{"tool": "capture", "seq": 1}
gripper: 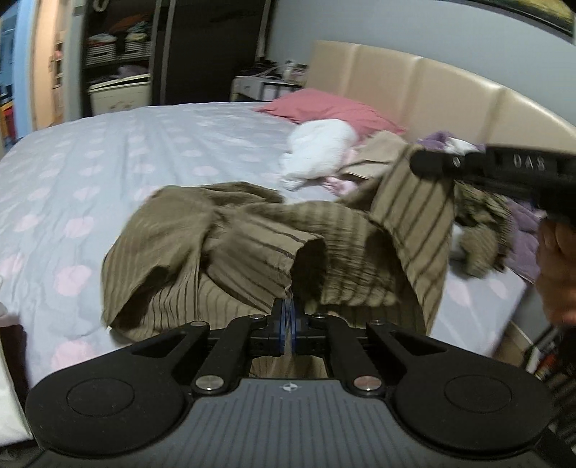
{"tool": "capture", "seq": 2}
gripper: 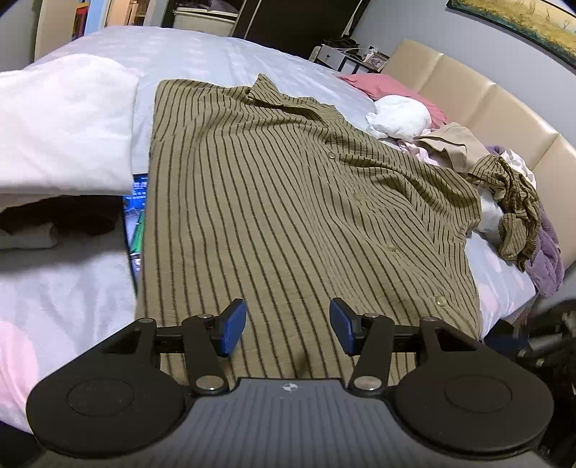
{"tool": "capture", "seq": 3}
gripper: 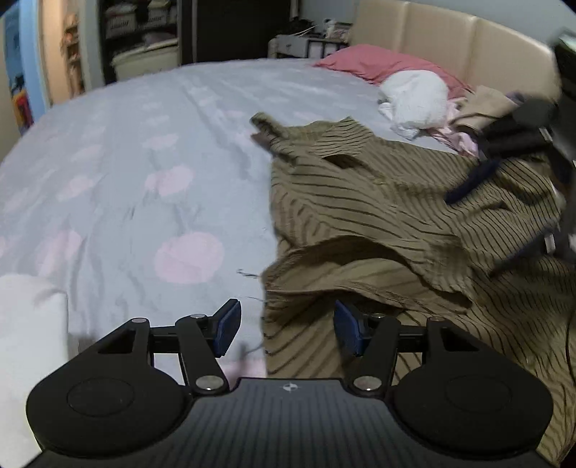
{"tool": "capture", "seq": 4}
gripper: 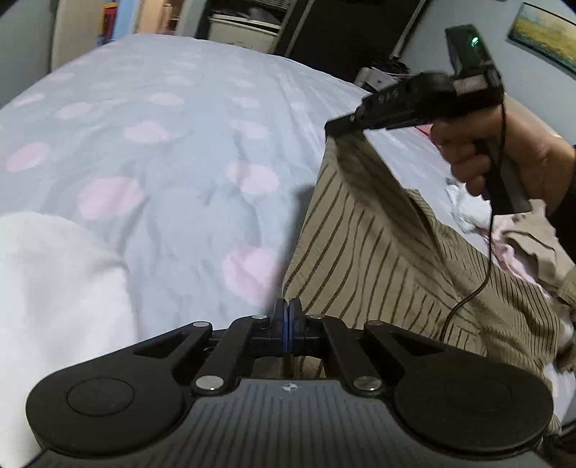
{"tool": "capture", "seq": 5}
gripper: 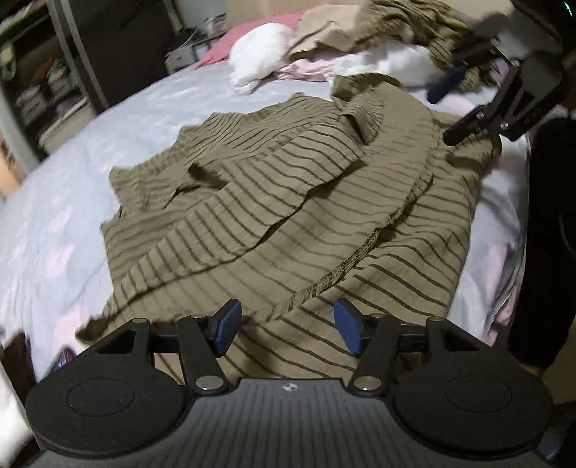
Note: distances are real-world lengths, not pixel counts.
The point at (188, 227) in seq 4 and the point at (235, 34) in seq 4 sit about 228.2 cm from each other.
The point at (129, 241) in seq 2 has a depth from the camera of 19.7 cm.
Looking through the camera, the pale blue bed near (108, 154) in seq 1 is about 69.1 cm away.
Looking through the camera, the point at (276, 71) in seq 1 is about 200.1 cm away.
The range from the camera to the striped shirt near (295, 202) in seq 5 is 21.4 cm.
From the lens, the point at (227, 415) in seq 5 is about 5.0 cm away.
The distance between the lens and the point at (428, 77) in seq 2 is 135.2 cm.
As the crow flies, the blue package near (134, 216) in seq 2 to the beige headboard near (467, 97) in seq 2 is 167.4 cm.
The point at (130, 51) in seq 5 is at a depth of 162.8 cm.
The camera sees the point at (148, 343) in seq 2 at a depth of 7.3 cm.
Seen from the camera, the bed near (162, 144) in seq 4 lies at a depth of 31.3 cm.
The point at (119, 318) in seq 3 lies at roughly 18.7 cm from the camera.
